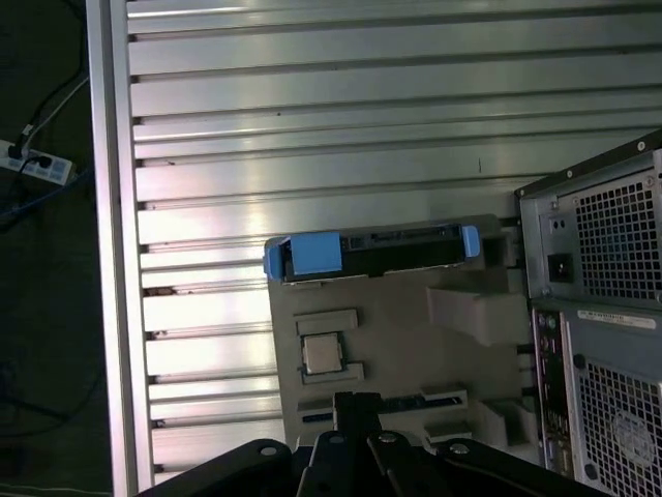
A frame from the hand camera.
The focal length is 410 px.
<question>Depth comparison between the disk at column 383, row 254 and the processor chip at column 322, row 355: which is farther?</question>
<answer>The processor chip is the more distant one.</answer>
<question>The ribbed aluminium table at column 311, row 115 vs point column 454, row 464: is the first one farther from the camera? (Y/N)</question>
<answer>Y</answer>
<question>Camera-to-point column 236, row 86 range? Report lengths in centimeters.</question>
<answer>It's roughly 38.6 centimetres from the lens.</answer>
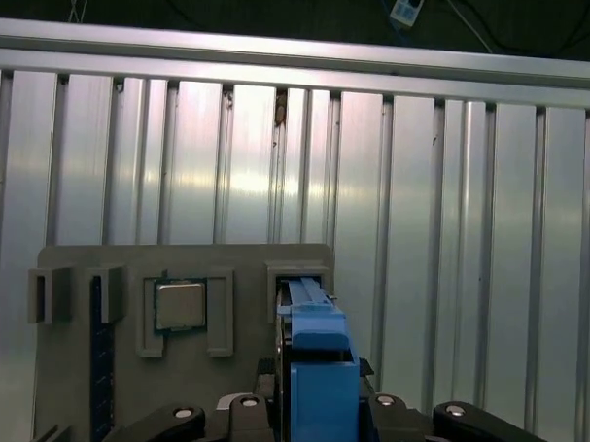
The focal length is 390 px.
<question>Depth comparison between the stand at column 75, row 376 and point column 368, row 21: which is farther?</question>
<answer>Point column 368, row 21 is the more distant one.</answer>
<question>Camera-to-point column 248, row 435 range? Report lengths in centimeters.</question>
<answer>It's roughly 9.2 centimetres from the lens.</answer>
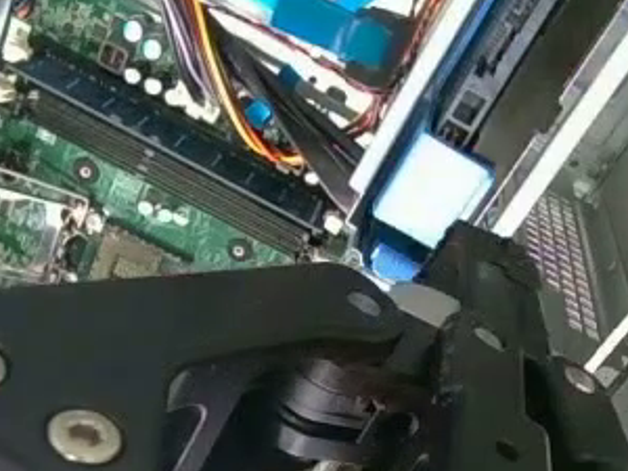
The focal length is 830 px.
<question>Depth comparison between point column 610, row 444 and the disk at column 434, row 187: which is farther?</question>
<answer>The disk at column 434, row 187 is the more distant one.</answer>
<question>Camera-to-point column 128, row 449 range? Report lengths in centimeters.</question>
<answer>It's roughly 7.3 centimetres from the lens.</answer>
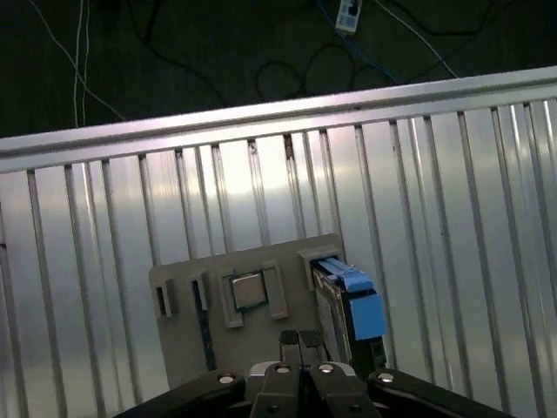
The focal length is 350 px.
<question>Depth comparison between the disk at column 352, row 300 and the grey stand at column 177, row 348: which is farther?</question>
<answer>The grey stand is the more distant one.</answer>
<question>Camera-to-slatted metal table at column 104, row 252 range? Report lengths in centimeters.</question>
<answer>It's roughly 37.0 centimetres from the lens.</answer>
